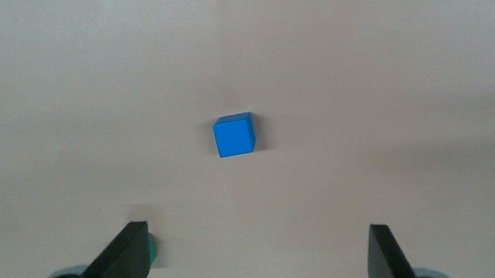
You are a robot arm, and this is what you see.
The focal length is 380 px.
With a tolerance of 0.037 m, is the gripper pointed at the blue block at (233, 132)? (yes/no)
no
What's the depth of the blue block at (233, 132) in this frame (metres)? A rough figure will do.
0.53 m
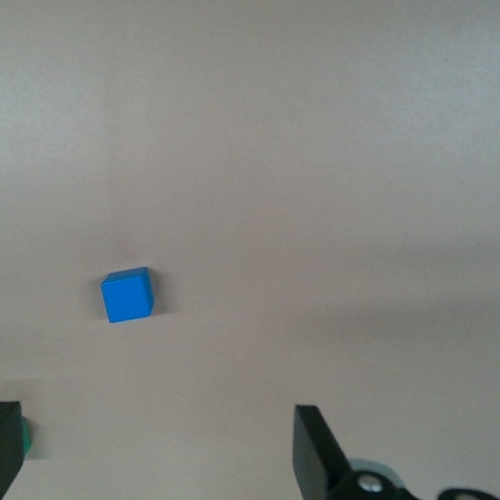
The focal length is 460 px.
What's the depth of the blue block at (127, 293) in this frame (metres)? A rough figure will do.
0.53 m
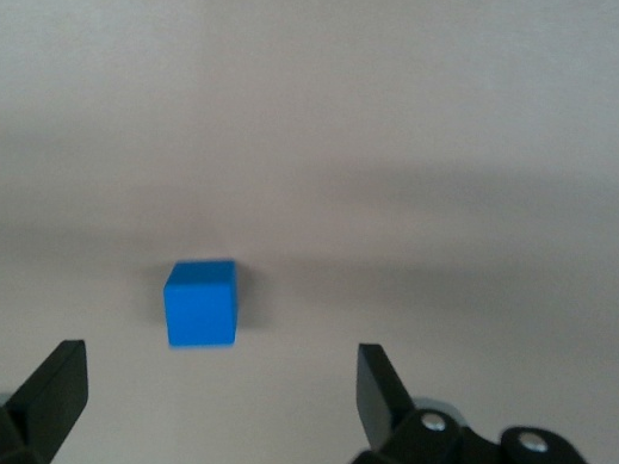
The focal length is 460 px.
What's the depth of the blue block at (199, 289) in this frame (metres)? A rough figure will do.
0.32 m
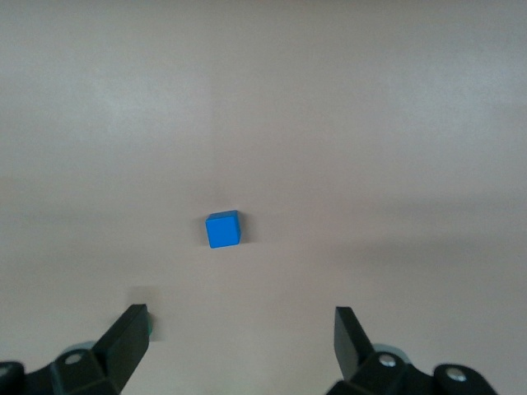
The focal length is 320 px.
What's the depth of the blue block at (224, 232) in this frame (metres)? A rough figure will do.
0.53 m
